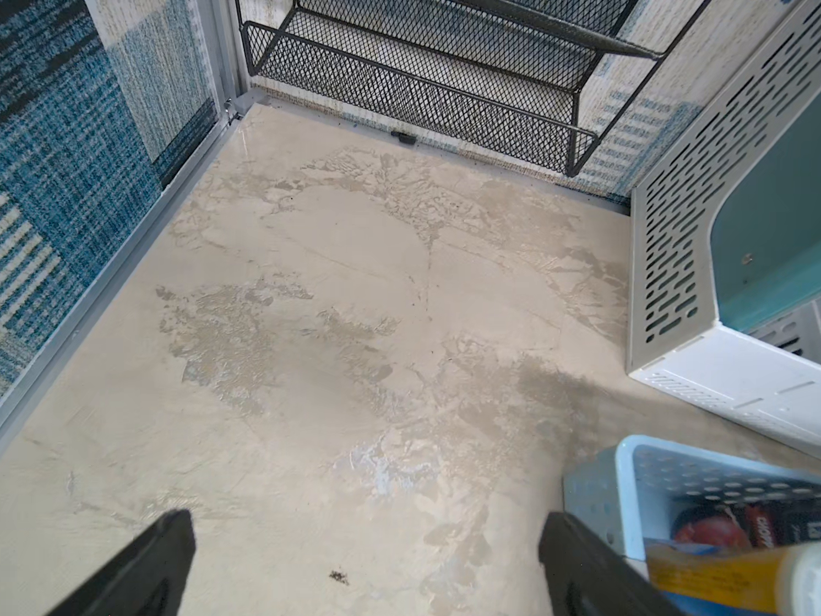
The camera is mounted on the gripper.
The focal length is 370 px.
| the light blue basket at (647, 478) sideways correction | right 20 centimetres |
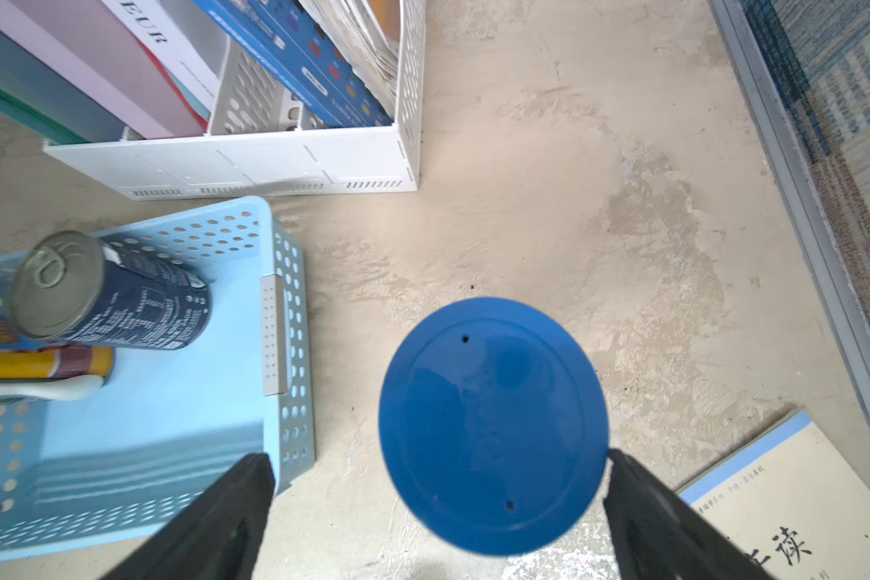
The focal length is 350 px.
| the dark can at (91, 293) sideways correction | left 25 centimetres |
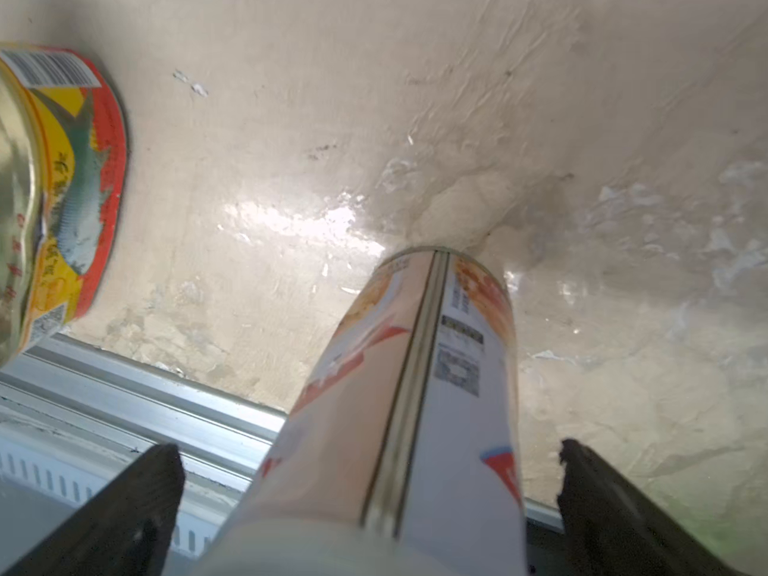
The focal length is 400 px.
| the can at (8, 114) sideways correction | left 13 centimetres |
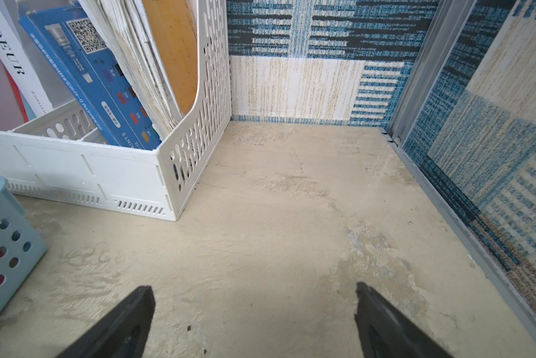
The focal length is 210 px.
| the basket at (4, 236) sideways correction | left 21 centimetres |
